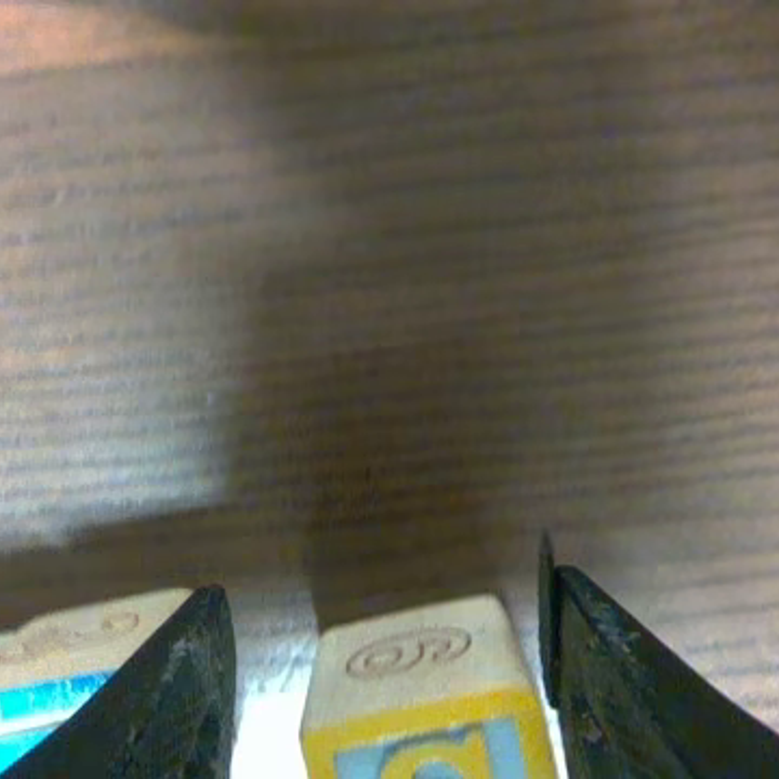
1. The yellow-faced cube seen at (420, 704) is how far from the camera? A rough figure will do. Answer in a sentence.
In this image, the depth of the yellow-faced cube seen at (420, 704) is roughly 79 mm.
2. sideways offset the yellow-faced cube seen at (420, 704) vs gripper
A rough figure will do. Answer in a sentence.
The left/right gap between the gripper fingers and the yellow-faced cube seen at (420, 704) measures 6 mm right.
